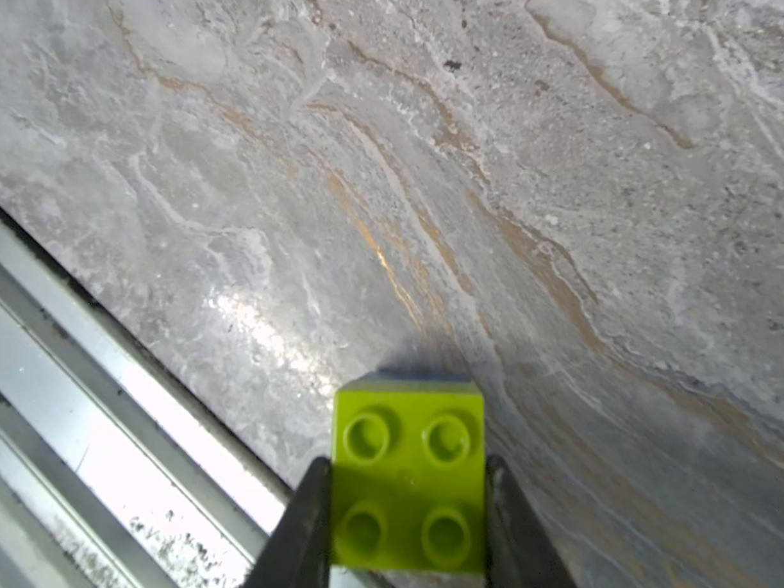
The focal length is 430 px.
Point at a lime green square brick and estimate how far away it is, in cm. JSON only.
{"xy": [406, 423], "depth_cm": 8.7}
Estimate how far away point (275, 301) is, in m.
0.141
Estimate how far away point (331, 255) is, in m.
0.141
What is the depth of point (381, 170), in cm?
14.3
